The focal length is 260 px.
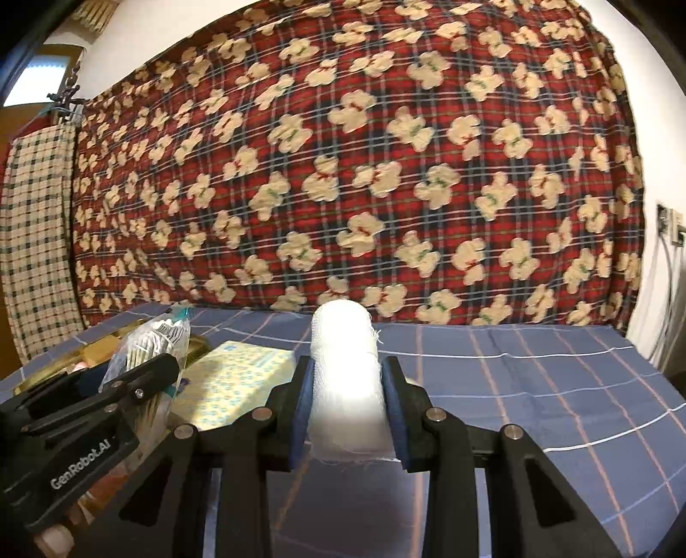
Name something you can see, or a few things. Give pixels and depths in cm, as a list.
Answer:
- yellow patterned tissue pack (232, 382): 20.3 cm
- blue checked tablecloth (536, 386): 24.6 cm
- white gauze roll (345, 378): 10.5 cm

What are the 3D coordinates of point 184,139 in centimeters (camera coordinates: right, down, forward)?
(-34.8, -33.5, 41.2)

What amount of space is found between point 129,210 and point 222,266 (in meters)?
0.36

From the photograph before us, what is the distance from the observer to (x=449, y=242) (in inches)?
16.00

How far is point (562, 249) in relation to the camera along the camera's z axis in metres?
0.35

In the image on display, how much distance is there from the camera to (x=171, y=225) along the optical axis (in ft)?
1.56

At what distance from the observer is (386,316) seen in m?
0.47

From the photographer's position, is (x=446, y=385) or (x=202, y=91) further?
(x=202, y=91)

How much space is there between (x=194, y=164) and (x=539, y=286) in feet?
2.31

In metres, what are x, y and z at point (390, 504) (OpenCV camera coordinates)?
(0.032, 0.149, 0.143)

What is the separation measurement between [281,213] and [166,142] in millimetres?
368

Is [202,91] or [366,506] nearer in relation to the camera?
[366,506]

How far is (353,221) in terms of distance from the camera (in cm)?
41.5

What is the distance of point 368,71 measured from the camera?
12.22 inches

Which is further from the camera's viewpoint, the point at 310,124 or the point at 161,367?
the point at 310,124

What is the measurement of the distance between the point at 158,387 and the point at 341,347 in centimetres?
10.4

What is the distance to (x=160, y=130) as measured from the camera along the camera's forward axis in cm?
42.3

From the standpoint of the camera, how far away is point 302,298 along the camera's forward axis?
485 mm
